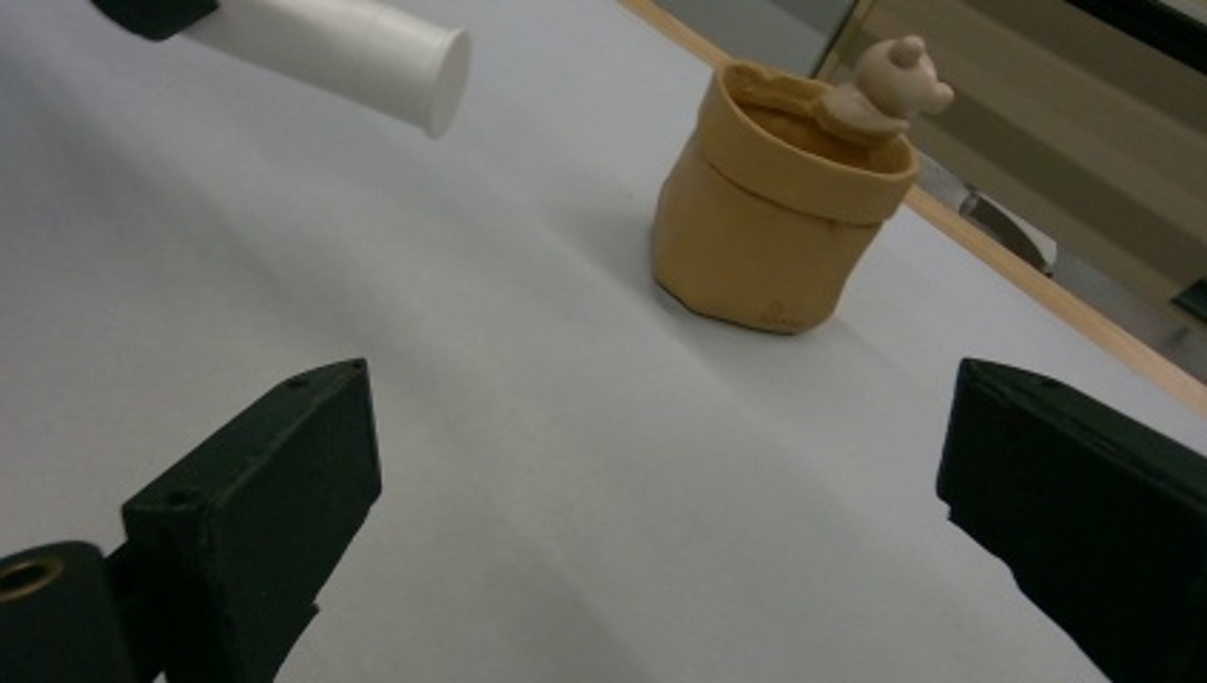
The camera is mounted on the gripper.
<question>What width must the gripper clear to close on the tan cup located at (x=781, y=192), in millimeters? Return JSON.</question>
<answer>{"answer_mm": 72}</answer>
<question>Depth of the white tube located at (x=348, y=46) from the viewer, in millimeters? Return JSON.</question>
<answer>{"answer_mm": 138}</answer>
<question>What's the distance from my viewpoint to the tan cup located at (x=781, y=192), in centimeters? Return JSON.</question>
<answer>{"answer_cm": 19.5}</answer>
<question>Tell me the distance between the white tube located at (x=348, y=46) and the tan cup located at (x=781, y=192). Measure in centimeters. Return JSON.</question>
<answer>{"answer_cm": 12.8}</answer>
